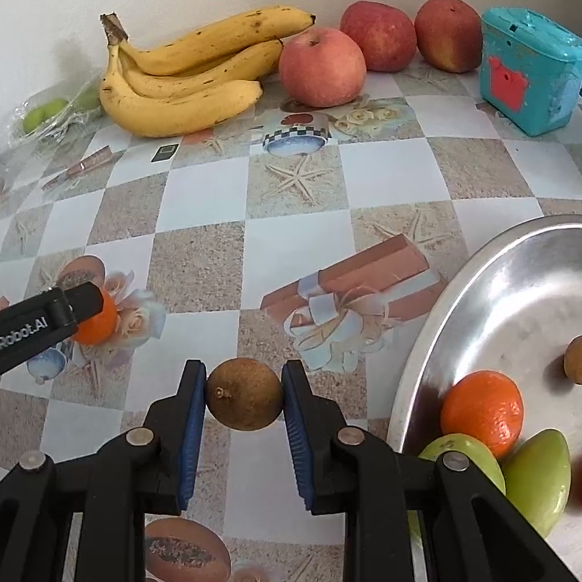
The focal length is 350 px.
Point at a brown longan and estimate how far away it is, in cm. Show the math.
Location: (245, 394)
Edge pixels: (244, 357), (244, 431)
Size in the image = 431 - 357 = 74 px
True size: about 2.5 cm
Depth = focal length * true size / size in the image = 350 * 2.5 / 74 = 11.8 cm
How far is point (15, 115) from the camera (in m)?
0.404
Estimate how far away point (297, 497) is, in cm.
13.9
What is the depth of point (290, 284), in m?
0.194
